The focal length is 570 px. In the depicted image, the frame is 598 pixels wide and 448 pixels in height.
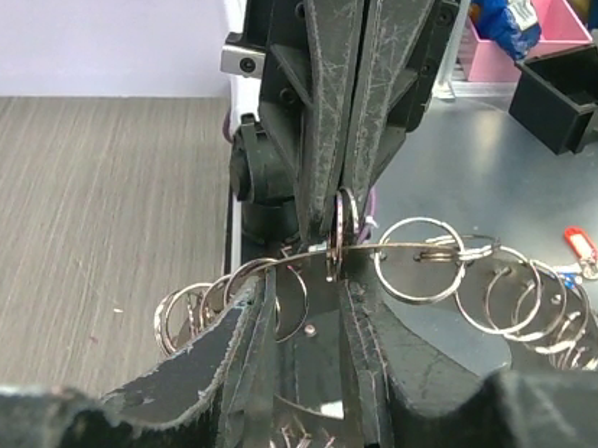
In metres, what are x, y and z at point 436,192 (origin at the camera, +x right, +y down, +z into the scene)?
(0.161, -0.036, 0.656)

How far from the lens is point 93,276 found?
22.21 inches

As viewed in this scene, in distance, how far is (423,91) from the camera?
20.1 centimetres

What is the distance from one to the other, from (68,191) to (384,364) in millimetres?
625

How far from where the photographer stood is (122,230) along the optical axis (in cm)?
60.8

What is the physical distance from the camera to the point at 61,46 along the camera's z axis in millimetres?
754

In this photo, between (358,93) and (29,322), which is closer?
(358,93)

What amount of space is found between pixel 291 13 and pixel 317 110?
0.155 ft

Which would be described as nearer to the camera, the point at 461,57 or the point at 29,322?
the point at 29,322

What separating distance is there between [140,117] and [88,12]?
14.3 centimetres

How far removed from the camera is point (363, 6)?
15.0 centimetres

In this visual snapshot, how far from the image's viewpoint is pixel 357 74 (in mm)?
149

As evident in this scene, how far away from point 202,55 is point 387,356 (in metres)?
0.74

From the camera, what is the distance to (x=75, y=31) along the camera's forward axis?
2.422 ft

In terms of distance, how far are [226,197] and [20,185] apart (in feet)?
0.76

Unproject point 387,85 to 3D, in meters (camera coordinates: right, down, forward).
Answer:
(0.023, -0.036, 0.148)

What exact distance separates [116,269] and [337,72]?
1.556 feet

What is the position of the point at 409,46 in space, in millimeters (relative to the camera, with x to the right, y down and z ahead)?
(30, -47, 150)

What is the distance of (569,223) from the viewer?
62.5cm

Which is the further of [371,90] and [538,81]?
[538,81]

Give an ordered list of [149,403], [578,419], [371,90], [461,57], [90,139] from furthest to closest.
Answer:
[461,57] > [90,139] > [371,90] > [149,403] > [578,419]

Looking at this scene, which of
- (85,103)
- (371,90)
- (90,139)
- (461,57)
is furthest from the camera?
(461,57)

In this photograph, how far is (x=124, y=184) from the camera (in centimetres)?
65.9
